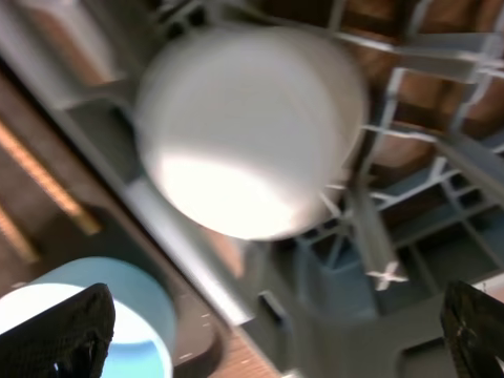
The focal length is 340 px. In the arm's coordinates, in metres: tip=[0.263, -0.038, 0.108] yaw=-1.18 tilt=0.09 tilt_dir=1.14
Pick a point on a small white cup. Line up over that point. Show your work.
Small white cup: at (254, 130)
Spot straight below the gripper: (284, 176)
Gap right in the image ≈ -0.007 m
Gap up in the image ≈ 0.047 m
Image right, in the arm's axes = (cos(yaw), sin(yaw)) = (cos(-1.18), sin(-1.18)) = (0.381, -0.925)
Image up, in the arm's axes = (-sin(yaw), cos(yaw)) = (0.925, 0.381)
Move = gap right · image right + gap up · image up = -0.007 · (0.381, -0.925) + 0.047 · (0.925, 0.381) = (0.041, 0.024) m
New position = tip + move = (0.263, -0.038) + (0.041, 0.024) = (0.304, -0.014) m
Length of the move = √(0.041² + 0.024²) = 0.048 m
Lined up before the move (within 0.02 m)? 0.048 ≥ 0.02, so no
